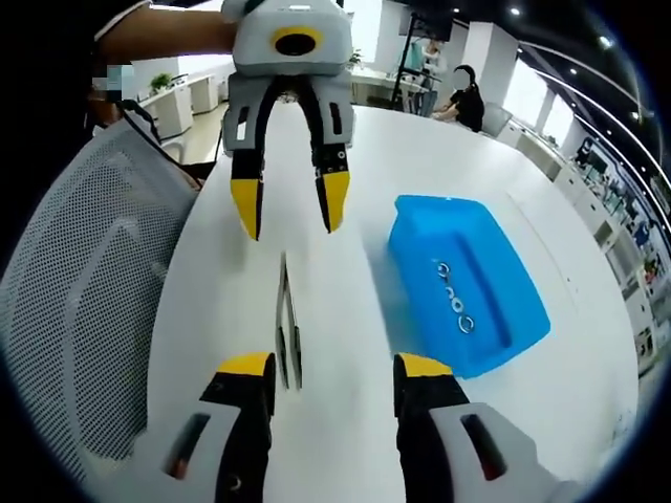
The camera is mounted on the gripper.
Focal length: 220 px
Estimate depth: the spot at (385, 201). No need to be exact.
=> It's about 28 cm away.
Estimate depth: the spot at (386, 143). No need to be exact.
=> It's about 41 cm away.
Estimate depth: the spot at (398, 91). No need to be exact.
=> It's about 170 cm away.
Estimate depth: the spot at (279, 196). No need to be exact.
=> It's about 26 cm away.
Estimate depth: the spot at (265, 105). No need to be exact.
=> It's about 13 cm away.
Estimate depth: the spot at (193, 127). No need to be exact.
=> It's about 231 cm away.
